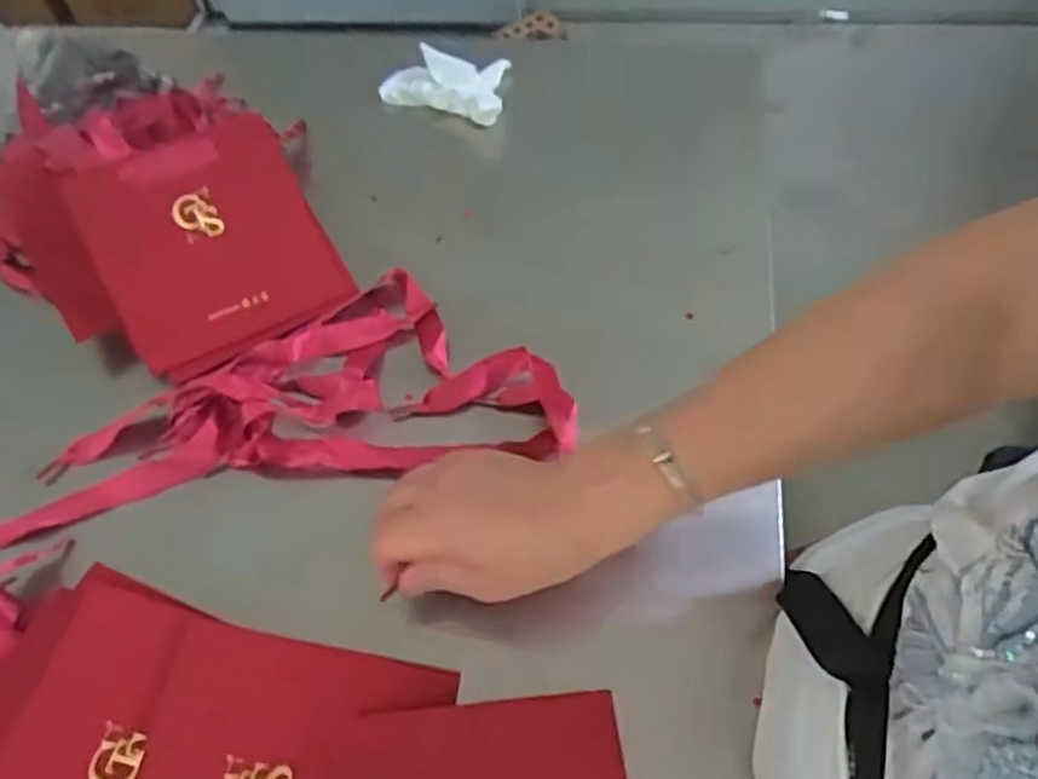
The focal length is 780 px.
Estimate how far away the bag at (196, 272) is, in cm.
53.8
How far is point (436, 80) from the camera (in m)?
0.656
